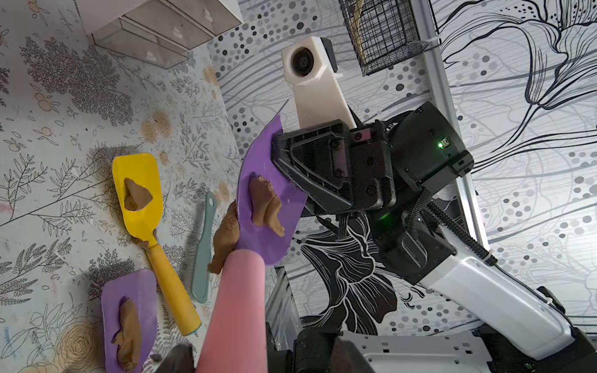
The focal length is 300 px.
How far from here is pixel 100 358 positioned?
246mm

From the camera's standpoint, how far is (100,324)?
25.4 cm

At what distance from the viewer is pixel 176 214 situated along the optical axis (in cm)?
40.8

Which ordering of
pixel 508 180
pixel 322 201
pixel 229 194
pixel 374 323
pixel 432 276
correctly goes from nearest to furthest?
pixel 322 201 → pixel 432 276 → pixel 229 194 → pixel 508 180 → pixel 374 323

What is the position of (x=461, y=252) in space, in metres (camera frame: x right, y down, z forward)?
(0.173, 0.067, 0.356)

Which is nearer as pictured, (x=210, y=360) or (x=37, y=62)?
(x=210, y=360)

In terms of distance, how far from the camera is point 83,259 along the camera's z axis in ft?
0.83

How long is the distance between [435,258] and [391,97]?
461mm

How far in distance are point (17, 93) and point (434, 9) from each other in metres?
0.74

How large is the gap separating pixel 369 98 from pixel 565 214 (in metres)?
0.46

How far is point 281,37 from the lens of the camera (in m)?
0.73

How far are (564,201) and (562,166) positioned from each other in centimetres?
7.0

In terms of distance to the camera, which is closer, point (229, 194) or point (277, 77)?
point (229, 194)

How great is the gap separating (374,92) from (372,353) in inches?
19.95

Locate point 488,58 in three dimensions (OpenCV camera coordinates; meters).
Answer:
(0.384, -0.247, 0.678)

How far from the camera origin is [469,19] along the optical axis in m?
0.67

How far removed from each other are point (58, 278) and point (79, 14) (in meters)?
0.28

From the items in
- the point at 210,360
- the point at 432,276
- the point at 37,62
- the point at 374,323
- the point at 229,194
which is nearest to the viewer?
the point at 210,360

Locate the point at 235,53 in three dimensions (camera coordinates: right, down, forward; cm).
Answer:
(-16.1, -31.3, 74.5)

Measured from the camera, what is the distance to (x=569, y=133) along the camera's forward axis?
2.242ft

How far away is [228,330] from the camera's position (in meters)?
0.09

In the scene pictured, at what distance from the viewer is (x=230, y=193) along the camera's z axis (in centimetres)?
60.8

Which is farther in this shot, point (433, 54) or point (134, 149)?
point (433, 54)
